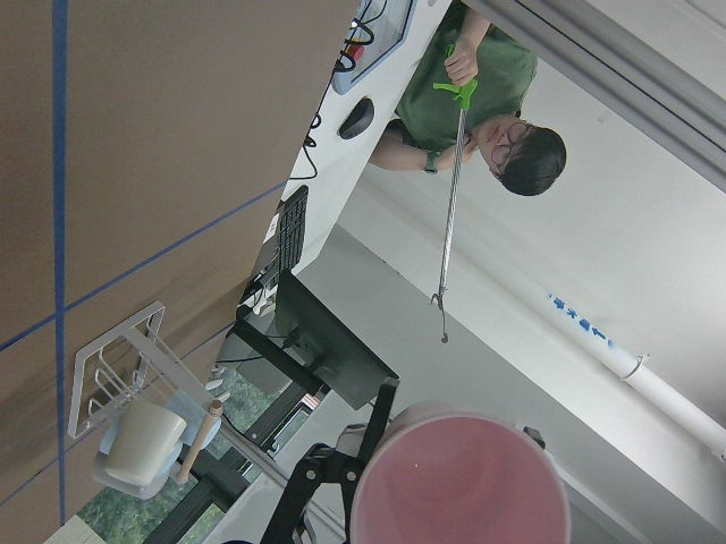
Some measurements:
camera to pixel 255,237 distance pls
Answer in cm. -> 89.7
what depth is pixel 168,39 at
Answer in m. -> 0.416
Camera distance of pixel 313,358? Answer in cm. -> 131.6
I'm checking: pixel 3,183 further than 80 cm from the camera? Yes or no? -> No.
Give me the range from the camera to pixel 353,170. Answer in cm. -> 151.9
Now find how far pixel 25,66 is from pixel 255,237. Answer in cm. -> 57.3
